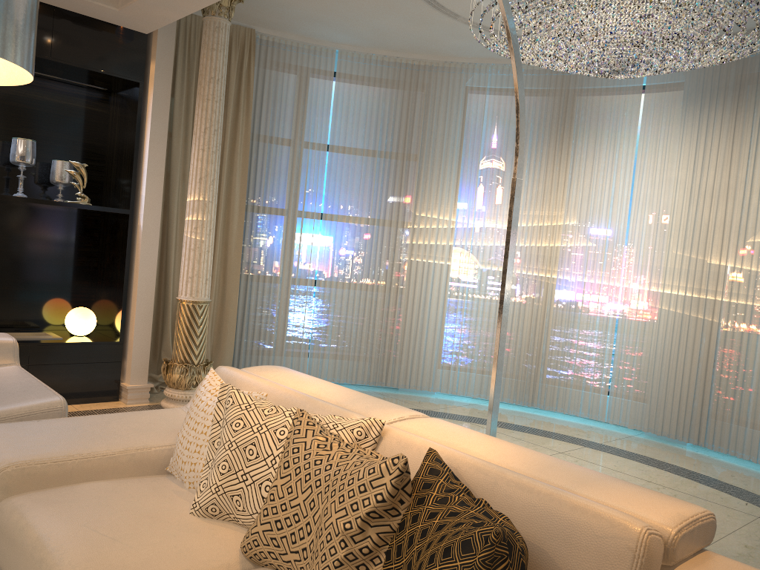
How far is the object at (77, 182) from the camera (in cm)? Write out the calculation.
Endpoints: (76, 161), (79, 203)
Real size ≈ 29.9 cm
Apparent size = √((79 − 76)² + (203 − 161)²) = 42 px
Focal length ≈ 660 px
Distance = focal length × real size ÷ apparent size = 660 × 29.9 ÷ 42 = 469.9 cm
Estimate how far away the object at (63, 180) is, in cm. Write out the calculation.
Endpoints: (63, 160), (58, 201)
Real size ≈ 29.9 cm
Apparent size = √((63 − 58)² + (201 − 160)²) = 41 px
Distance = focal length × real size ÷ apparent size = 660 × 29.9 ÷ 41 = 481.3 cm
